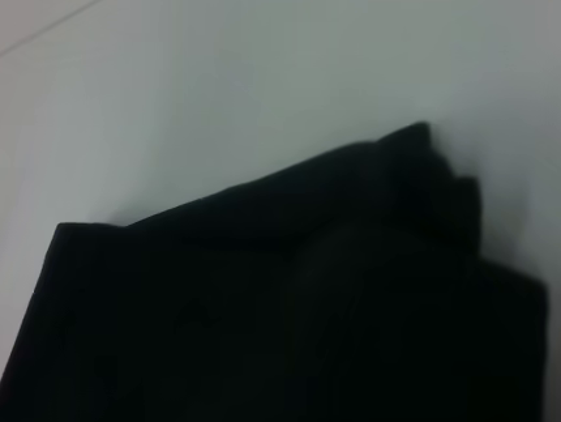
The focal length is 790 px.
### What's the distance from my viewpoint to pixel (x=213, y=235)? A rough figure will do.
About 0.31 m

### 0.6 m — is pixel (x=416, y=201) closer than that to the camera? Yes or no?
Yes

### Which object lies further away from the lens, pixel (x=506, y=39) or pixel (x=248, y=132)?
Pixel (x=248, y=132)

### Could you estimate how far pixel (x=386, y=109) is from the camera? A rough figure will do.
About 0.29 m

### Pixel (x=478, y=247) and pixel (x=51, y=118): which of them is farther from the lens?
Pixel (x=51, y=118)

